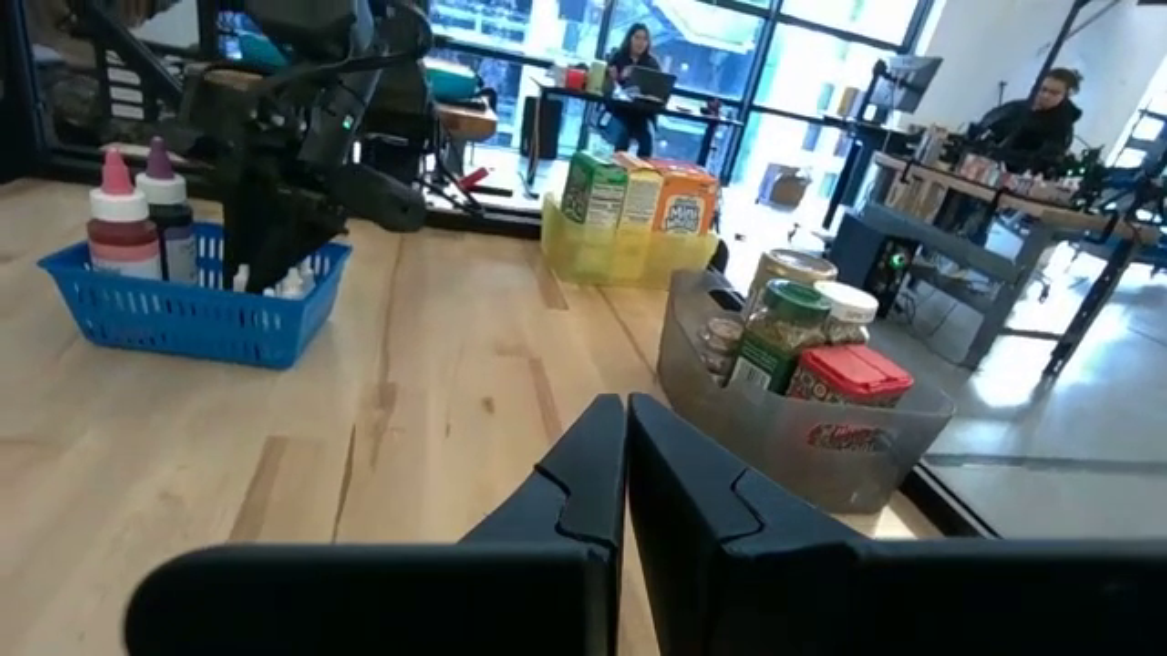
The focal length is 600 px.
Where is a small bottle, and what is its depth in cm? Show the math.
Position in the image: (123, 234)
Endpoints: (112, 150), (127, 276)
Size in the image = √((127 - 112)² + (276 - 150)²) = 127 px
True size ≈ 7.5 cm
Distance from the camera = focal length × true size / size in the image = 600 × 7.5 / 127 = 35.4 cm
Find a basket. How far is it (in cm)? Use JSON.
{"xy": [205, 321], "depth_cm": 36.3}
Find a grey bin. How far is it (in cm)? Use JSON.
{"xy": [759, 421], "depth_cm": 33.4}
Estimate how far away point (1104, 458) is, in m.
2.41
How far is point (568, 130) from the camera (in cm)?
401.3
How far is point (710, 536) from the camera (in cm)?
6.2
